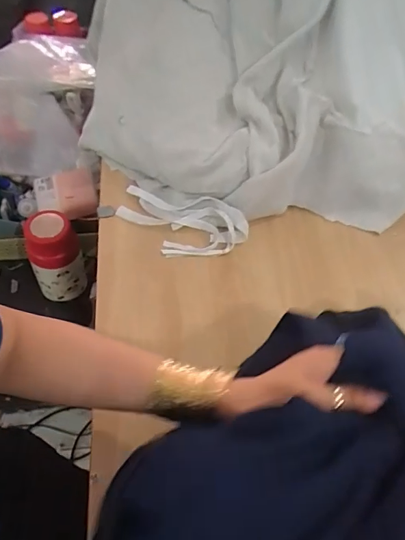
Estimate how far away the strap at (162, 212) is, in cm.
58.7
